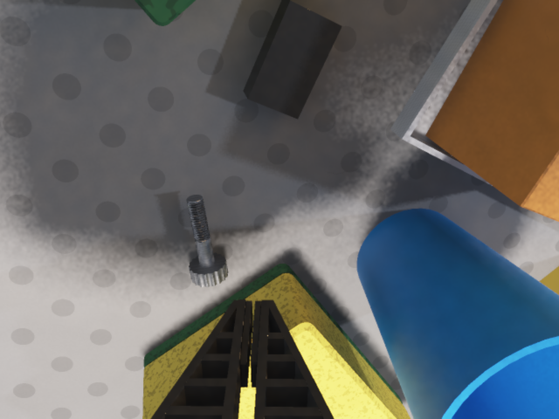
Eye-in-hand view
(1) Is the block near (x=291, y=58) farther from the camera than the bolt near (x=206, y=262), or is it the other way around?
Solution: the bolt
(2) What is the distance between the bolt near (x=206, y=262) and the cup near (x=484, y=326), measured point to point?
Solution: ~10 cm
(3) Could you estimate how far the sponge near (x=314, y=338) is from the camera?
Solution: ~18 cm
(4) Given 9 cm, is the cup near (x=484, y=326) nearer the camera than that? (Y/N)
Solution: N
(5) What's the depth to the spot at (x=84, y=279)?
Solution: ~20 cm
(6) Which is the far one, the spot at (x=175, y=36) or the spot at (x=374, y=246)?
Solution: the spot at (x=374, y=246)
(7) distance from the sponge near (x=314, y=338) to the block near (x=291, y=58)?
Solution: ~9 cm
